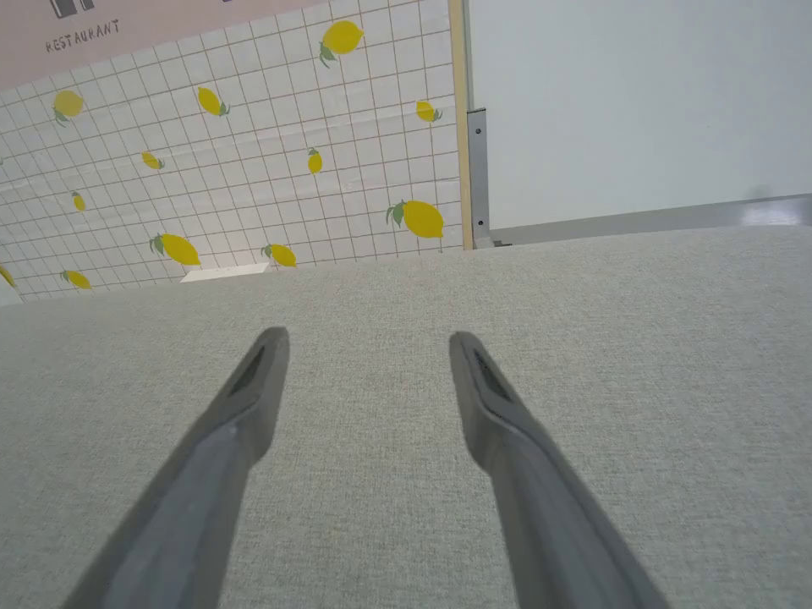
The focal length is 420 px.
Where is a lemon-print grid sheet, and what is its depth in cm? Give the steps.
Pixel: (249, 142)
Edge pixels: (174, 42), (200, 268)
Size in pixels = sqrt((200 - 174)^2 + (268 - 42)^2) = 227 px
Real size: about 48.3 cm
Depth = focal length * real size / size in pixels = 420 * 48.3 / 227 = 89.4 cm
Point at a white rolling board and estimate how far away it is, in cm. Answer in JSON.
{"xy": [667, 102], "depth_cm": 86.4}
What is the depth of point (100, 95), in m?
0.841
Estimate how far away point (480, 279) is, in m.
0.345
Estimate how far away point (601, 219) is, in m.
1.019
